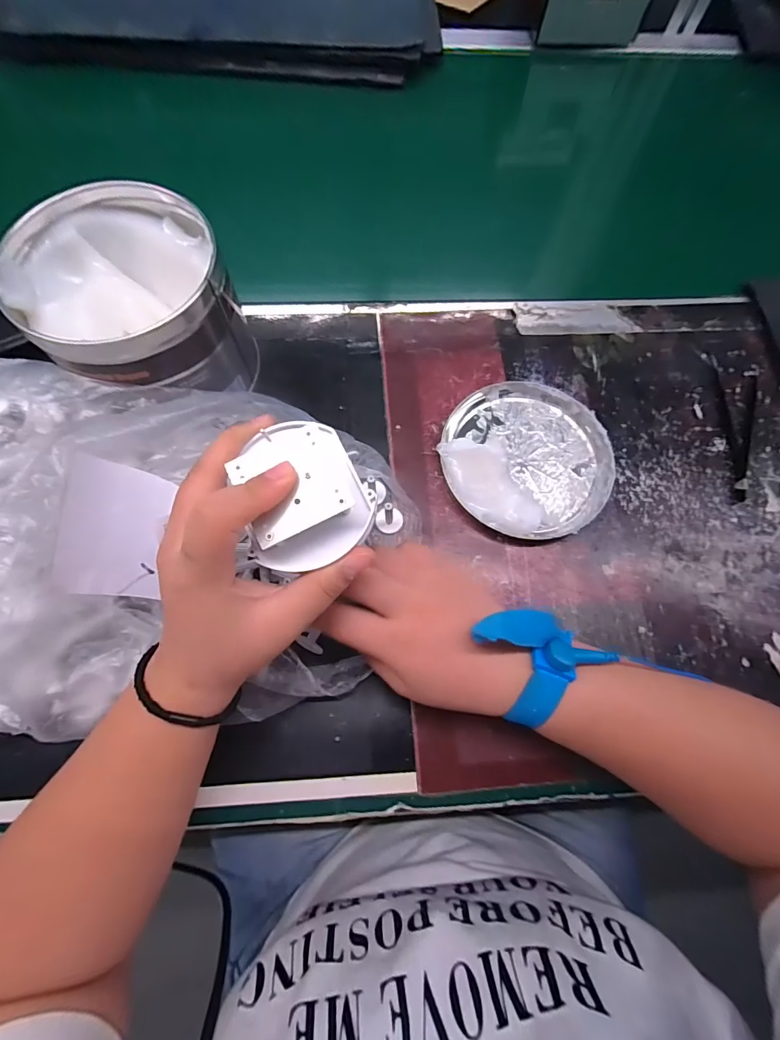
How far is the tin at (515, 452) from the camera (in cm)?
32.1
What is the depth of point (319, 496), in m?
0.178
